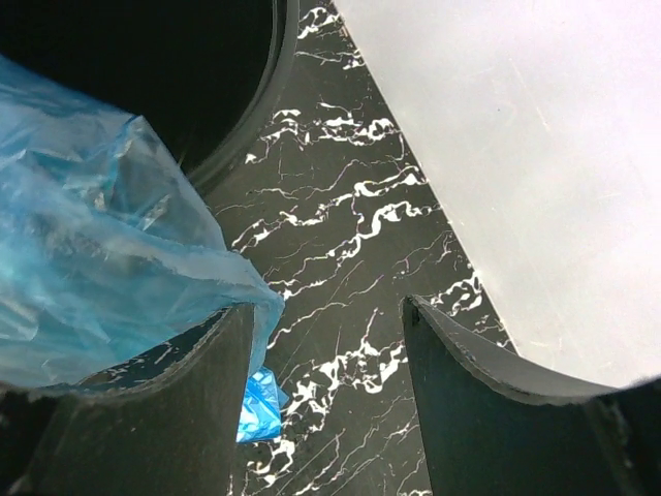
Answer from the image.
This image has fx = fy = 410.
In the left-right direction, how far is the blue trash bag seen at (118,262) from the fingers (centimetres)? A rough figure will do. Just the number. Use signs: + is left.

+6

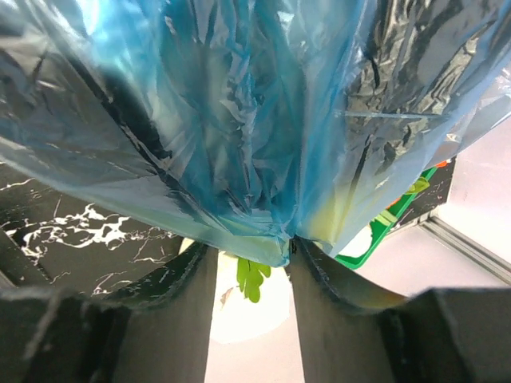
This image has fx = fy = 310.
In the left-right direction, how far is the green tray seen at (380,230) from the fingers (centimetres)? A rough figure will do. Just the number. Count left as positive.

-20

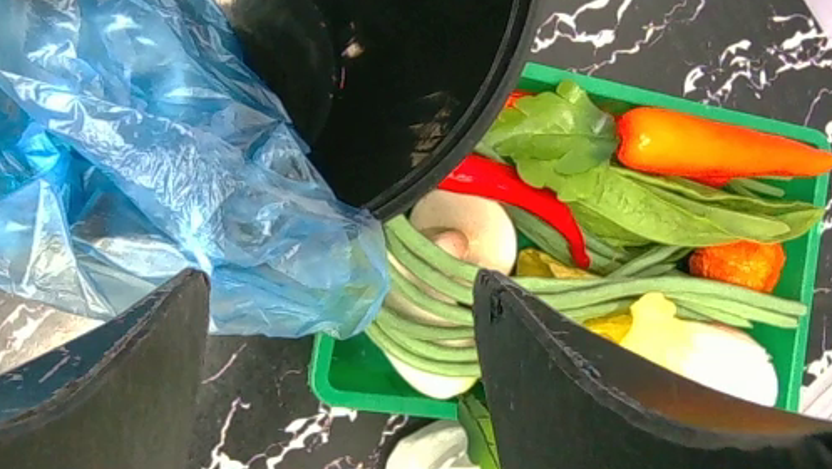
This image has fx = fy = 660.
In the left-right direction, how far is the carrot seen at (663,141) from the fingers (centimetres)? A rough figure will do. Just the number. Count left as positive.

-22

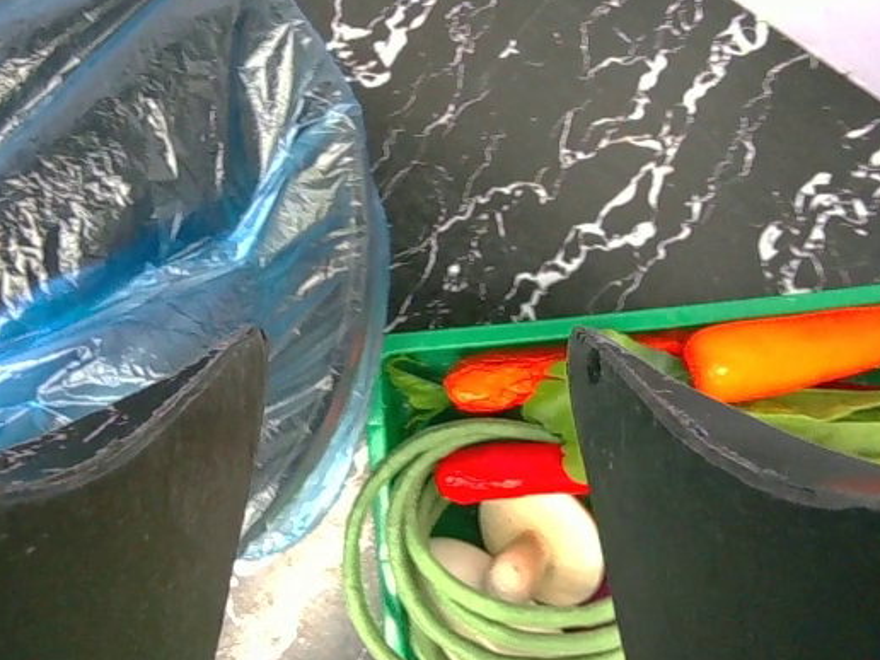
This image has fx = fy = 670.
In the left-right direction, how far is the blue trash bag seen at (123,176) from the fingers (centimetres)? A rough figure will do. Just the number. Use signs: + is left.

+8

